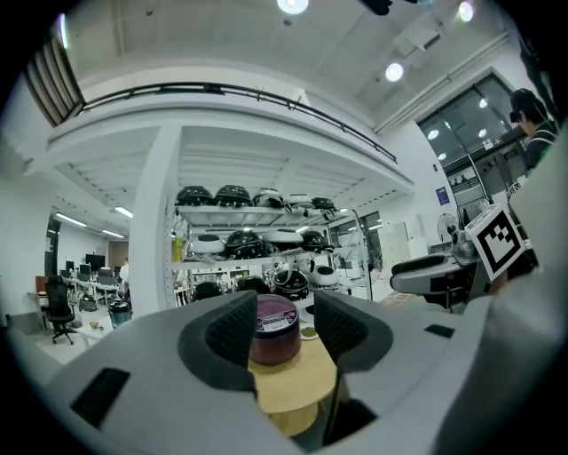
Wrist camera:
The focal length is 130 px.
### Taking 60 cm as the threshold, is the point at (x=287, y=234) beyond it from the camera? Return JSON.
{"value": true}

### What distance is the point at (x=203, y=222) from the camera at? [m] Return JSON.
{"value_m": 1.308}

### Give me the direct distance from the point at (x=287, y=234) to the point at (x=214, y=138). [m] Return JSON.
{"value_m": 1.201}

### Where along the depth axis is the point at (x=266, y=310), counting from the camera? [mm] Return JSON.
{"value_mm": 474}

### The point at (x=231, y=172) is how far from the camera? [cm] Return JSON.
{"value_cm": 209.7}

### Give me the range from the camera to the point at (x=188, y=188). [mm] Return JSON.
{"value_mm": 897}

